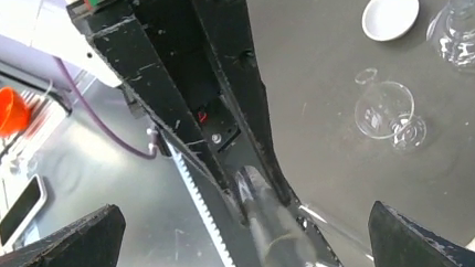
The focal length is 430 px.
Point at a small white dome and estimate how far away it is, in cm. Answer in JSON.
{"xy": [391, 12], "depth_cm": 49.5}
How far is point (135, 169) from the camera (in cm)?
70.8
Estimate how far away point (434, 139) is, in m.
0.446
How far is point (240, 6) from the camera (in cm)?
18.0
